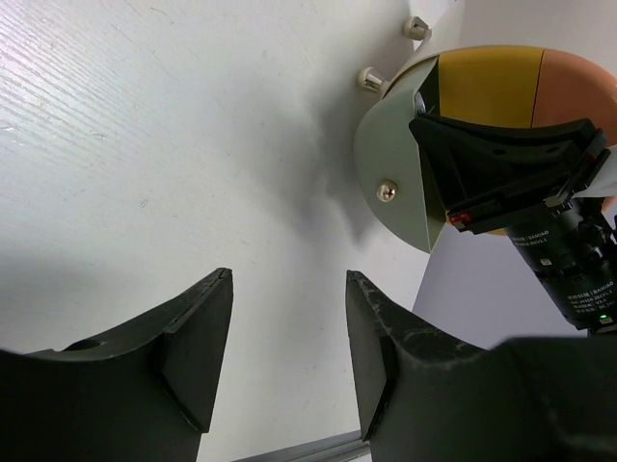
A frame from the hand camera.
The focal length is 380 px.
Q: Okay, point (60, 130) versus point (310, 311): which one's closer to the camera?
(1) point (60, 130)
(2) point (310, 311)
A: 1
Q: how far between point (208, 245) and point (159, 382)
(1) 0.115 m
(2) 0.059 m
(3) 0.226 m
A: 3
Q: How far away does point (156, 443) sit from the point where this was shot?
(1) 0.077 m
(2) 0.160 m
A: 1
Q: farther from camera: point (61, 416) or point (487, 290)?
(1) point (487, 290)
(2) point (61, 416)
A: 1
